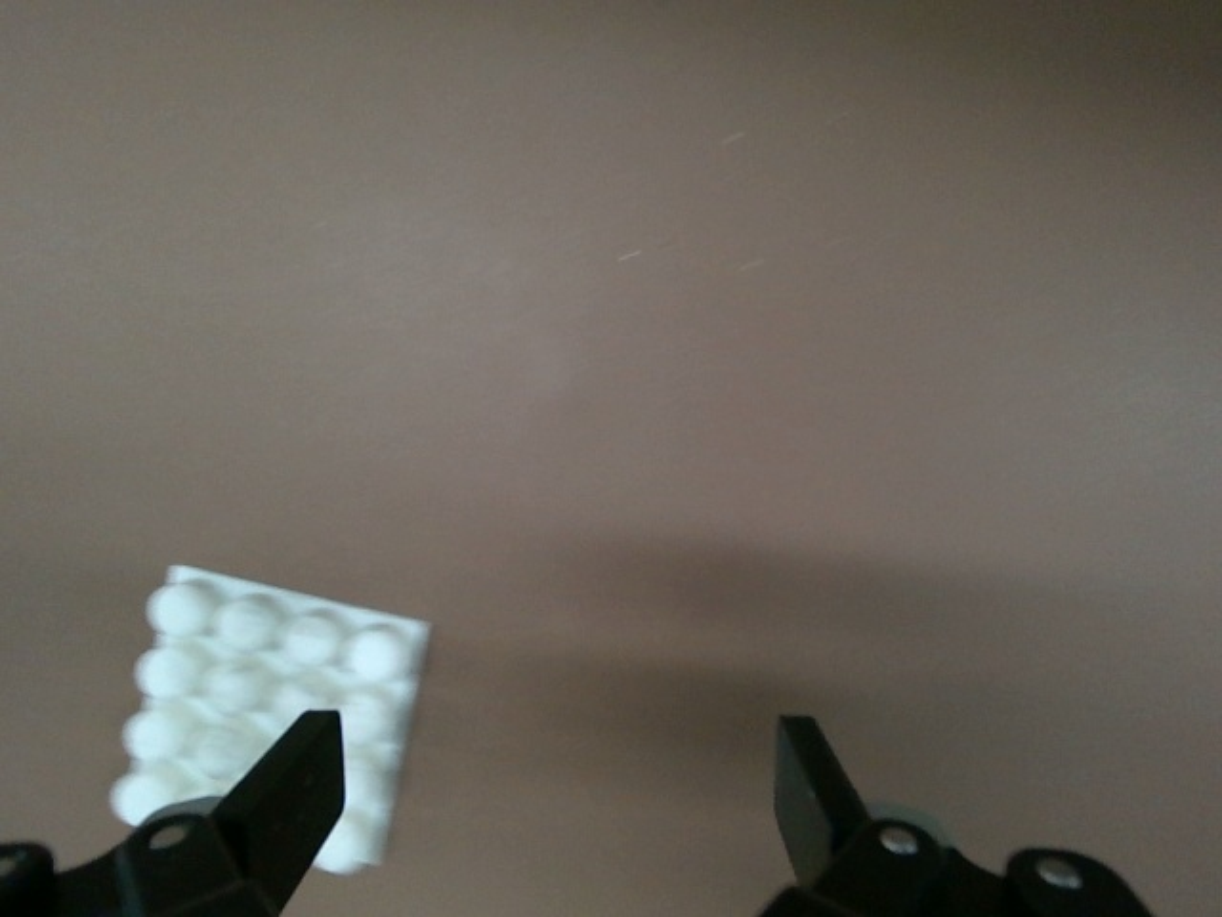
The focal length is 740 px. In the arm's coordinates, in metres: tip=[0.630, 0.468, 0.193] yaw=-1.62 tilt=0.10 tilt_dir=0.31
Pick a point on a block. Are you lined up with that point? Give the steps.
Block: at (249, 654)
Where the gripper would land: (605, 574)
Gap right in the picture ≈ -0.176 m
Gap up in the picture ≈ -0.037 m
Picture right, in the arm's axes = (cos(yaw), sin(yaw)) = (cos(-1.62), sin(-1.62)) = (-0.049, -0.999)
Picture up, in the arm's axes = (-sin(yaw), cos(yaw)) = (0.999, -0.049)
Move = gap right × picture right + gap up × picture up = -0.176 × (-0.049, -0.999) + (-0.037) × (0.999, -0.049) = (-0.028, 0.178) m
Target = tip + move = (0.630, 0.468) + (-0.028, 0.178) = (0.602, 0.646) m
Distance to move = √((-0.028)² + 0.178²) = 0.180 m
Lined up (within 0.02 m)? 0.180 ≥ 0.02, so no
